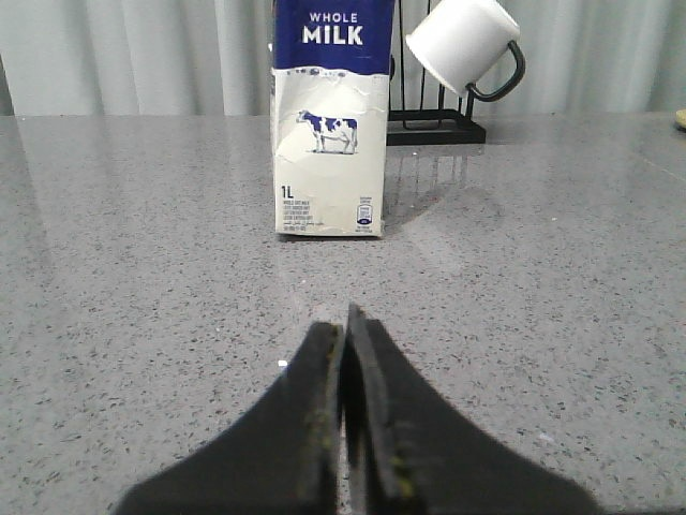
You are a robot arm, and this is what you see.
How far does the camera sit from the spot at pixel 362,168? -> 34.2 cm
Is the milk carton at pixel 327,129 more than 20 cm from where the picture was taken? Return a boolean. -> true
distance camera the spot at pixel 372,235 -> 36.4 cm
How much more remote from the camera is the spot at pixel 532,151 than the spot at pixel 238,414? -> 35.9 cm
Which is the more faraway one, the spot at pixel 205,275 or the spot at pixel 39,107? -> the spot at pixel 39,107
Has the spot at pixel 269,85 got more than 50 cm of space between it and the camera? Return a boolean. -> true
